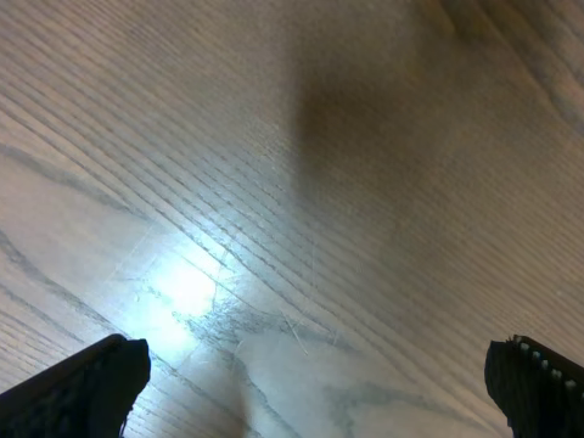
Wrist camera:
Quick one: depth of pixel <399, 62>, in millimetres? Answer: Approx. 211 mm
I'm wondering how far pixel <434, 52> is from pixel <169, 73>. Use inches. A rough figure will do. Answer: Approx. 6 in
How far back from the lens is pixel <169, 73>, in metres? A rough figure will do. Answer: Approx. 0.21 m
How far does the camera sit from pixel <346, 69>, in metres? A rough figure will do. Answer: Approx. 0.21 m
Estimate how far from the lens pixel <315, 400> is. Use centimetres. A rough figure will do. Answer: Approx. 25 cm
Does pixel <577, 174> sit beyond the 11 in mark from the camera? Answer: Nope
